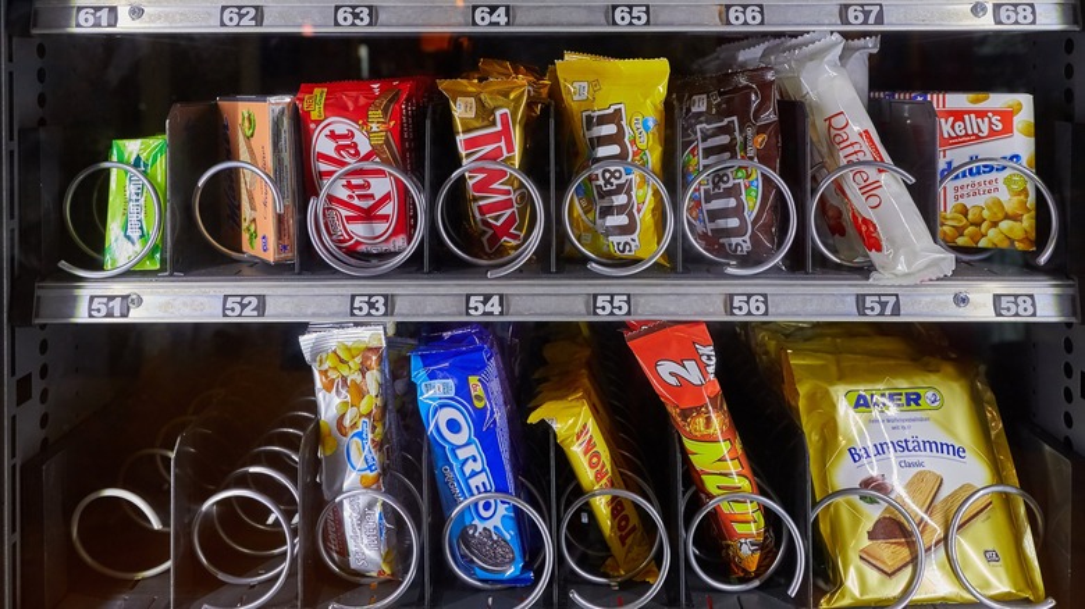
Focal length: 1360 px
**The orange candy bar wrapper seen at (704, 434) and the point at (17, 195): distance? Give it in cm. No need to be exact. Leave out the unit.**
39

**Could you estimate how far the oreo package is from the camera? Give it in cm. No need to be exact. Leave out the unit.**
76

**Which is the more faraway one, the point at (258, 388) or the white packaging seen at (860, 187)?**
point at (258, 388)

**So is the orange candy bar wrapper seen at (704, 434) further from the camera than 40 cm, would you say?**
Yes

